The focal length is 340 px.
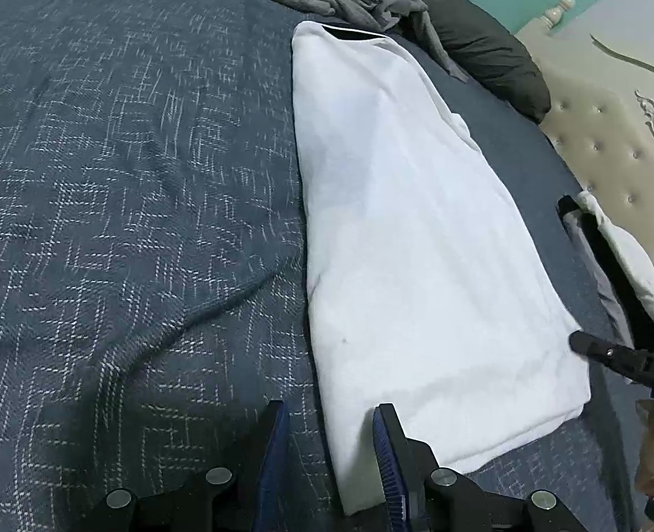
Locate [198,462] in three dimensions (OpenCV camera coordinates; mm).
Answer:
(-40, 59, 86)

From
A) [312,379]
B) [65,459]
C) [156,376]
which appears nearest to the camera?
[65,459]

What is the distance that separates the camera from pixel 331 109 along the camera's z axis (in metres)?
0.196

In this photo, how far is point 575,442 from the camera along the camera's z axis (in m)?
0.195

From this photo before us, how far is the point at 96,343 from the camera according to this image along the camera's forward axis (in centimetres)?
8.6

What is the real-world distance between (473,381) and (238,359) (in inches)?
4.29

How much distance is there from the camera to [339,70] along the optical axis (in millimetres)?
226

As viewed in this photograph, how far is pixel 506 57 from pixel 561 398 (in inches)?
38.02

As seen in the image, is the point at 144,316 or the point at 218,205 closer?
the point at 144,316

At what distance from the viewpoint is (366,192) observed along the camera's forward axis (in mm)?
166

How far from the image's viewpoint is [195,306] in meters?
0.112

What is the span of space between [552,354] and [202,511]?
0.781 ft

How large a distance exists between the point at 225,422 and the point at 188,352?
2.7 centimetres

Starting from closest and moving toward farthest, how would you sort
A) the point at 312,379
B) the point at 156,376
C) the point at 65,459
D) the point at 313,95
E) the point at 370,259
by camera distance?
the point at 65,459
the point at 156,376
the point at 312,379
the point at 370,259
the point at 313,95

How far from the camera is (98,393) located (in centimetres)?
8.1

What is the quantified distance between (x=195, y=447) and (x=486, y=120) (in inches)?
28.11

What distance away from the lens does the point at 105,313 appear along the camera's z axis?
0.092 m

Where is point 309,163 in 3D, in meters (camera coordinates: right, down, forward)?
(-0.009, -0.054, 0.175)

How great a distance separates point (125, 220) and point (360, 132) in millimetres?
135

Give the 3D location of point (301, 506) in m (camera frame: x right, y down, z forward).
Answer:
(-0.009, 0.078, 0.091)

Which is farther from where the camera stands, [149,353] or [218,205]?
[218,205]

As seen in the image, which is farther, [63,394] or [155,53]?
[155,53]

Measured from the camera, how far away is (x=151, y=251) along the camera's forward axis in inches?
4.53
